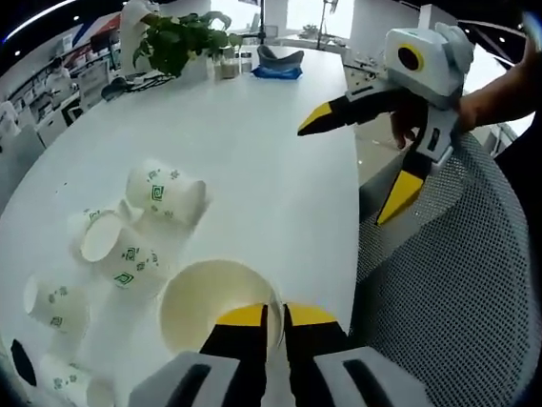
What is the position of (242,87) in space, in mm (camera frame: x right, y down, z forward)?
(-89, -362, 549)

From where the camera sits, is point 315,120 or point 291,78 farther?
point 291,78

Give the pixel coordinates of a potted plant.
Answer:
(178, 38)

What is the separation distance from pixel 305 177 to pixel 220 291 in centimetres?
21.3

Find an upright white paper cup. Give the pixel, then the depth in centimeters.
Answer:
(207, 300), 11.5 centimeters

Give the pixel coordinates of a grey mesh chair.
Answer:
(450, 267)

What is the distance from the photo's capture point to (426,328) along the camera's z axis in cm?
12.7

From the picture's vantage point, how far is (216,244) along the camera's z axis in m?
0.220

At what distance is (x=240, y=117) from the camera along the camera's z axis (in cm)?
40.8

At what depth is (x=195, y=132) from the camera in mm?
373

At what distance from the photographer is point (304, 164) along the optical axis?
310 millimetres

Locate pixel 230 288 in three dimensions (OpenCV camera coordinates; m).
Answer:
(-0.025, 0.053, 0.118)

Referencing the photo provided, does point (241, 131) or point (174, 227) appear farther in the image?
point (241, 131)

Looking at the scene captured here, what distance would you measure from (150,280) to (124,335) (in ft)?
0.264

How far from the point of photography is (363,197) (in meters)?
0.282

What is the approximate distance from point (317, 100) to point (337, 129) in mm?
159

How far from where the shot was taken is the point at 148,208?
0.205 m

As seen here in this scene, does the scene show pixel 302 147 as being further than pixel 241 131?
No

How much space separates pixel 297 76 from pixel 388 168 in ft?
1.787

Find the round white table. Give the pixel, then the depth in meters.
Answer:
[250, 152], 0.325 meters

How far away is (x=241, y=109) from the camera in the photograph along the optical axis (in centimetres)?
43.8
